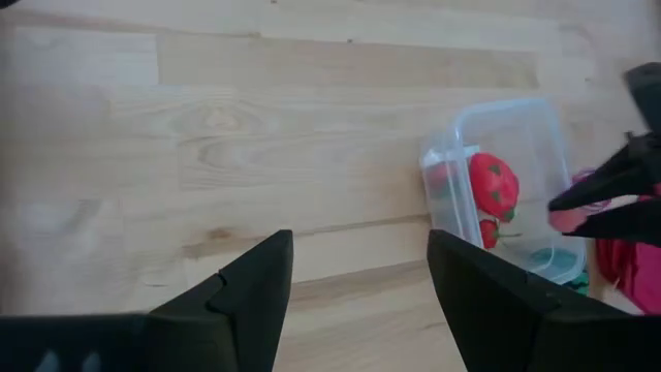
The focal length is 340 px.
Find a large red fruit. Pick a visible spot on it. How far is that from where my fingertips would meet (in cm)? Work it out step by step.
Where the fingertips would meet: pixel (364, 247), depth ≈ 11.0 cm
Large red fruit: pixel (494, 181), depth ≈ 33.7 cm
Forward = object depth − fingertip depth = 33.7 − 11.0 = 22.7 cm
Right of the fingertips ≈ 15.3 cm
Down from the fingertips ≈ -2.7 cm
Straight-line distance = √(forward² + right² + down²) = √(22.7² + 15.3² + (-2.7)²) = 27.5 cm
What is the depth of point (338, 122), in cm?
33.7
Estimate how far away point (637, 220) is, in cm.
25.2
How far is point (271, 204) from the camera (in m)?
0.311
